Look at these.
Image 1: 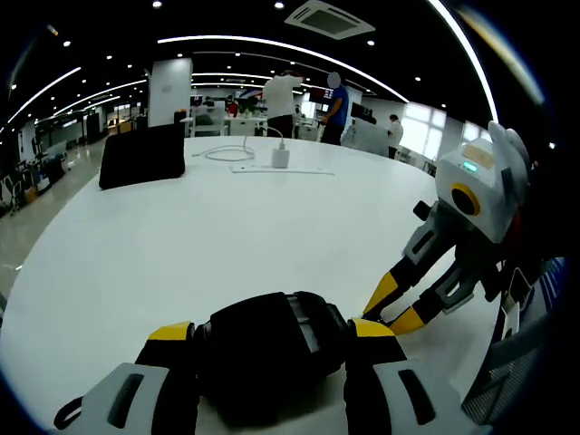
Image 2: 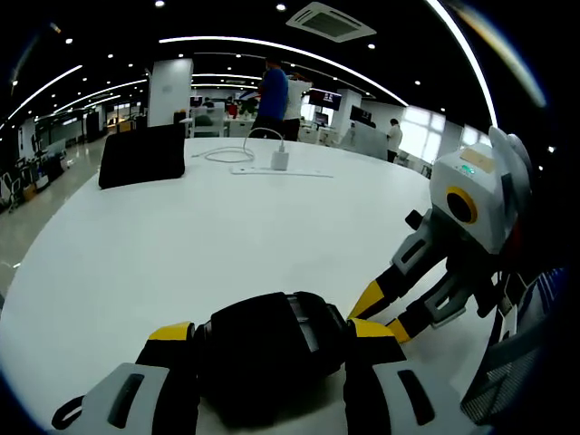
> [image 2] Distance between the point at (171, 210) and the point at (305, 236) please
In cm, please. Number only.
21.1
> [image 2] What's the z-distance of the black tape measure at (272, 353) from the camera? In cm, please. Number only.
6.9
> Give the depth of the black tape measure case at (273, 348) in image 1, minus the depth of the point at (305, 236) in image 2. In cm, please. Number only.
-20.6
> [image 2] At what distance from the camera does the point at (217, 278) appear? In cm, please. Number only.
18.5
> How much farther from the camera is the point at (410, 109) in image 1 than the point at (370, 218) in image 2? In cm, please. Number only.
378.7
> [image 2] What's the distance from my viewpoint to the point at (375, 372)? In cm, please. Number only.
5.3
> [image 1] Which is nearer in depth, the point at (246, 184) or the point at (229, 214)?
point at (229, 214)
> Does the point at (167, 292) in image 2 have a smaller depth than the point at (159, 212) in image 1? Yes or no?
Yes
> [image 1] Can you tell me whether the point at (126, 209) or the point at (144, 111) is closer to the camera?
point at (126, 209)
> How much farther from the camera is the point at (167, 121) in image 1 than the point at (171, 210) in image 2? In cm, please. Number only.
378.5
